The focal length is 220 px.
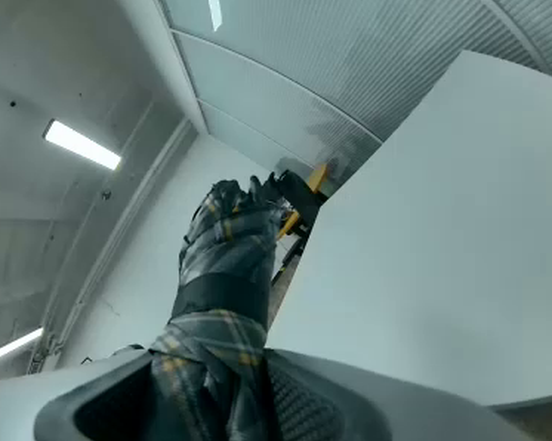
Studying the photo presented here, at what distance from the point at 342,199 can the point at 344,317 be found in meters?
0.651

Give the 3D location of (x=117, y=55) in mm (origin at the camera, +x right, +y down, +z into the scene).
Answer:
(-1786, -2107, 1953)

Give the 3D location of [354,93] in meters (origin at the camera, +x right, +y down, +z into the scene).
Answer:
(0.478, -0.722, 1.237)

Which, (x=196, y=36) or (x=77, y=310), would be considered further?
(x=77, y=310)

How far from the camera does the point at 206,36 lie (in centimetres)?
129.3

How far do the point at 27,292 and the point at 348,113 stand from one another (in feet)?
15.788

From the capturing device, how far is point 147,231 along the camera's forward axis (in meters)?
3.278

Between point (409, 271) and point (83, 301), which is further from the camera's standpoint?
point (83, 301)

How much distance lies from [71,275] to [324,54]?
466.0cm

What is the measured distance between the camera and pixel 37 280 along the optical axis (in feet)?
7.763

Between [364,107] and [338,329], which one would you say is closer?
[338,329]

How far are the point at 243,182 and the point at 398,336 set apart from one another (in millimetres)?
3235

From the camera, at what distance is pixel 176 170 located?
3.398 meters

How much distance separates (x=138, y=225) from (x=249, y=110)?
8.687 feet

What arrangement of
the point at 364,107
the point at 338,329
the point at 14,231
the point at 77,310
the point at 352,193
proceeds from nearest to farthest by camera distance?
the point at 338,329 → the point at 352,193 → the point at 364,107 → the point at 14,231 → the point at 77,310

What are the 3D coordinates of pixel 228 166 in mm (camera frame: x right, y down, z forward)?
(-715, -854, 3409)

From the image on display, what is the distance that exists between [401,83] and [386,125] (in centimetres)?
33.6

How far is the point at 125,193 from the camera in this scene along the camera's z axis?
314.2 centimetres

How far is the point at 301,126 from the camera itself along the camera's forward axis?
74.12 inches

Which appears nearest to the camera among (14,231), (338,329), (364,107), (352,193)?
(338,329)

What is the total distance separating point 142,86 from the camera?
2.706 meters

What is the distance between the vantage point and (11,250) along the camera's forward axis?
66.55 inches

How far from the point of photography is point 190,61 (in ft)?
5.487
